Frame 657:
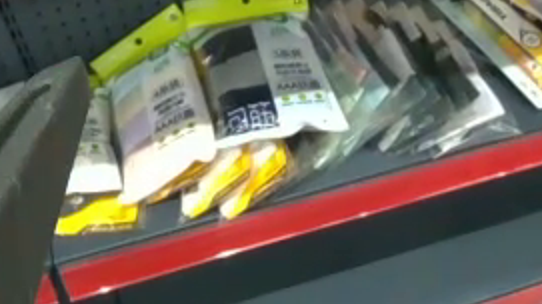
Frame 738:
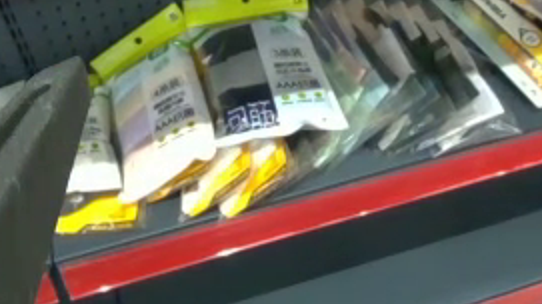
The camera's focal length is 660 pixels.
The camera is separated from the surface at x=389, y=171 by 29.9 inches.
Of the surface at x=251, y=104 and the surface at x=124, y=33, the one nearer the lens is the surface at x=251, y=104.
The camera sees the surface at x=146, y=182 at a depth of 28.8 inches.
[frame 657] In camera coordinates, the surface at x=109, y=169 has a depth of 29.4 inches.
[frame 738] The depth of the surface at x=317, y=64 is 30.0 inches.
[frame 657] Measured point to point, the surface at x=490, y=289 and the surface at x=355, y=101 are 18.7 inches apart.
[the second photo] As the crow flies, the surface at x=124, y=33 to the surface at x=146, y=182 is 9.2 inches.
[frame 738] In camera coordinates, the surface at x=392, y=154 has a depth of 30.4 inches.
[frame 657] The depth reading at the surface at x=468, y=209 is 45.2 inches.
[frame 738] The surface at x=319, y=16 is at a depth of 33.6 inches.
